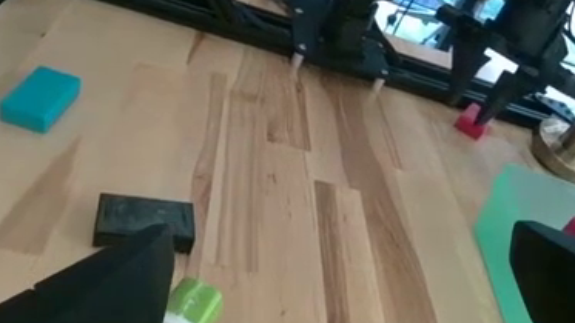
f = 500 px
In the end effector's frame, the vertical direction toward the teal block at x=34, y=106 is down.
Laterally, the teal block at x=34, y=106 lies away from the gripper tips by 21.2 cm left.
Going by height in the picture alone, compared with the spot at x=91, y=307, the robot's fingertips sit higher.
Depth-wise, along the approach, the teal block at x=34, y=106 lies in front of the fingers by 26.1 cm.
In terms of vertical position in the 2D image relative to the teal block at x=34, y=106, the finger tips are further down.
